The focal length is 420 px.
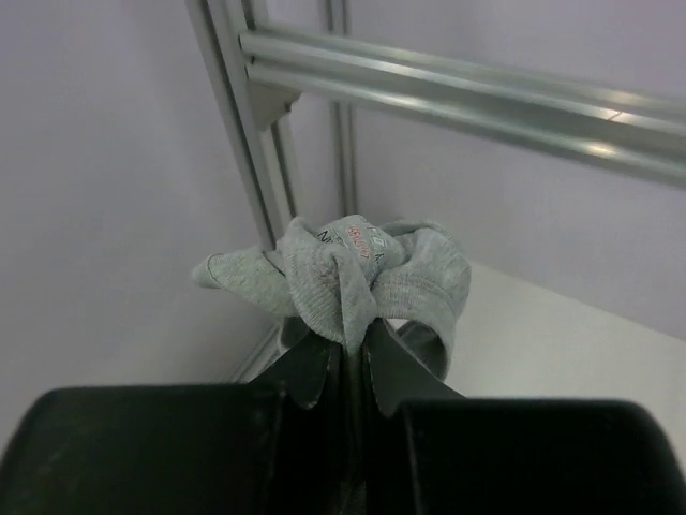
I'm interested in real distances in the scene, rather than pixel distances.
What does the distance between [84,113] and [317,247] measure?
0.307m

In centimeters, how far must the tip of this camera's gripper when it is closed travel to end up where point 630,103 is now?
17.0

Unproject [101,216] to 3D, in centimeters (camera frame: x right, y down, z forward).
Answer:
(-22.2, -3.8, 37.2)

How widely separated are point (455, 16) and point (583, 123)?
0.360 meters

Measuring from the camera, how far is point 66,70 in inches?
11.84

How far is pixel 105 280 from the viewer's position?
403 mm

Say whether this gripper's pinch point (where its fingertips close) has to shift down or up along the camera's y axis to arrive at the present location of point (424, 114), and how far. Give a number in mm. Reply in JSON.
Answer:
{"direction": "up", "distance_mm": 107}

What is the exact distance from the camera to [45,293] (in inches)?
13.96

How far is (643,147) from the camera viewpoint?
209mm

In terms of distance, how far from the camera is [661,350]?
0.669 meters

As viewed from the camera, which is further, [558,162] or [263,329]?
[263,329]

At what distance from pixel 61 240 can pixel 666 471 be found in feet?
1.362

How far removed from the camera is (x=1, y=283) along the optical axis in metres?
0.320

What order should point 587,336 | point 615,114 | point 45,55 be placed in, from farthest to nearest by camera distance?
point 587,336, point 45,55, point 615,114

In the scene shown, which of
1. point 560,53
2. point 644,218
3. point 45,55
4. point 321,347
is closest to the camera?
point 321,347

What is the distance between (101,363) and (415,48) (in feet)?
1.755

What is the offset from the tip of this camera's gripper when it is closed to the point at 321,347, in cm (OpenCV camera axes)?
(-0.8, 0.2, -4.8)

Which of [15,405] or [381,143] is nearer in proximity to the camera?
[15,405]

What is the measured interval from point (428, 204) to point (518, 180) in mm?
166

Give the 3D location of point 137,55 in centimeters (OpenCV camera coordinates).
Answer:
(-17.4, -16.7, 34.2)

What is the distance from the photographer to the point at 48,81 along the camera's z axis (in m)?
0.293

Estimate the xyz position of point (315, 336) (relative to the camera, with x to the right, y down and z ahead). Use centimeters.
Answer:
(-0.9, 2.0, 10.9)

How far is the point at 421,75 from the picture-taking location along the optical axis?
23.7 centimetres

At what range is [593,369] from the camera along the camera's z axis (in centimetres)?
65.3

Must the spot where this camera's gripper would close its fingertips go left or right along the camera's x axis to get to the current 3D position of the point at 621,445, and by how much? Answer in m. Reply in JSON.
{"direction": "right", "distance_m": 0.019}

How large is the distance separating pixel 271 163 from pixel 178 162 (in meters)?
0.127
